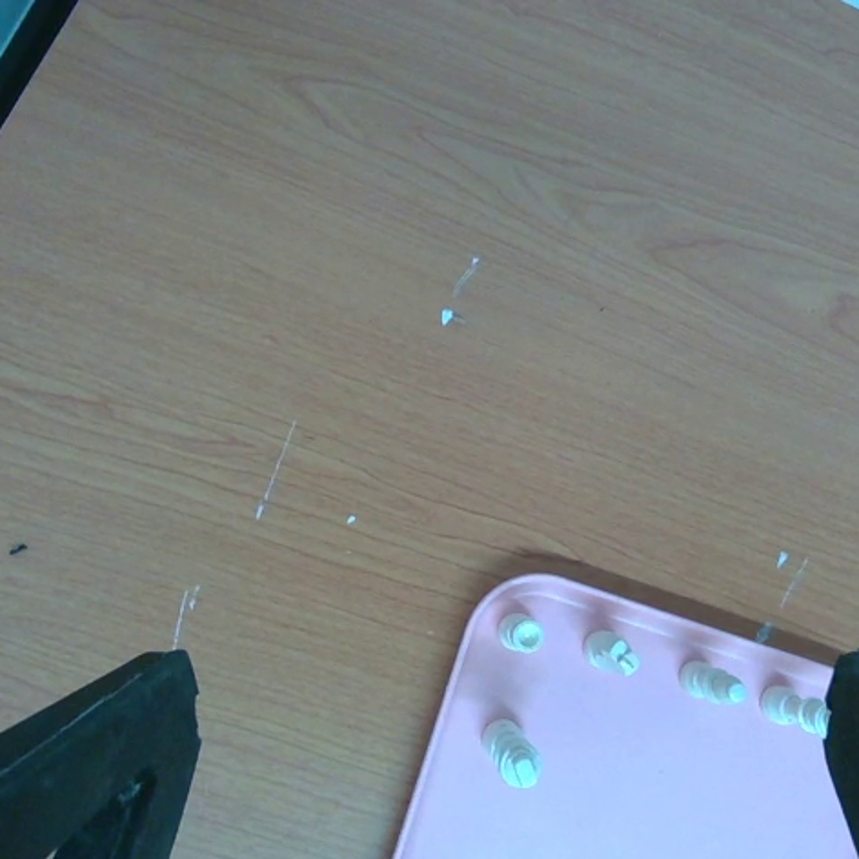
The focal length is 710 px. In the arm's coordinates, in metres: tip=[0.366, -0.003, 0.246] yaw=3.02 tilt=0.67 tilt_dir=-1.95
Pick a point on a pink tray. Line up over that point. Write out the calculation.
Pink tray: pixel (663, 781)
Where the gripper would land: (412, 625)
Error right in the picture ~ 0.116 m
Error up in the picture ~ -0.070 m
Picture right, in the arm's axes = (cos(yaw), sin(yaw)) = (cos(3.02), sin(3.02)) = (-0.993, 0.121)
Picture up, in the arm's axes = (-sin(yaw), cos(yaw)) = (-0.121, -0.993)
Move = error right * picture right + error up * picture up = 0.116 * (-0.993, 0.121) + (-0.070) * (-0.121, -0.993) = (-0.107, 0.084) m
Target = tip + move = (0.366, -0.003) + (-0.107, 0.084) = (0.259, 0.081) m
Distance to move = sqrt((-0.107)**2 + 0.084**2) = 0.136 m
Lined up before the move (within 0.02 m)? 0.136 >= 0.02, so no
